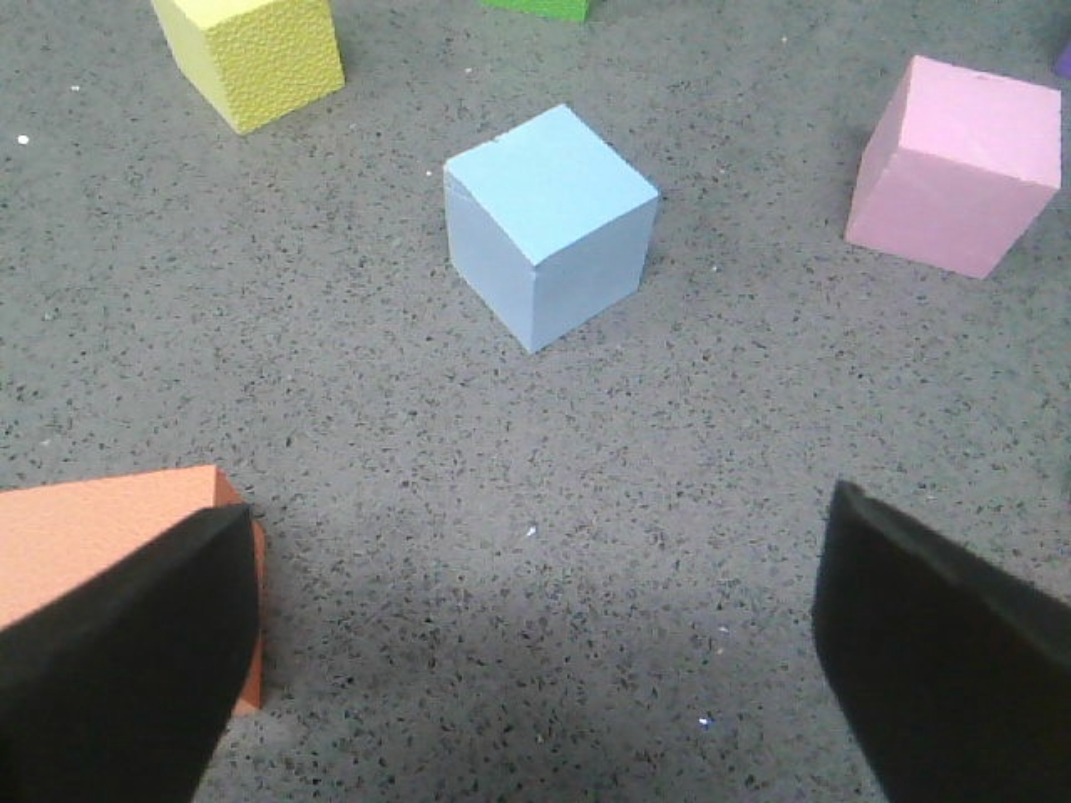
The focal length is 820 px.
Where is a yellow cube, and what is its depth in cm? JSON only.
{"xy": [261, 59], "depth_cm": 37.6}
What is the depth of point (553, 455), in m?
0.315
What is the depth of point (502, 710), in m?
0.267
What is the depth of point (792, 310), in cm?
35.6
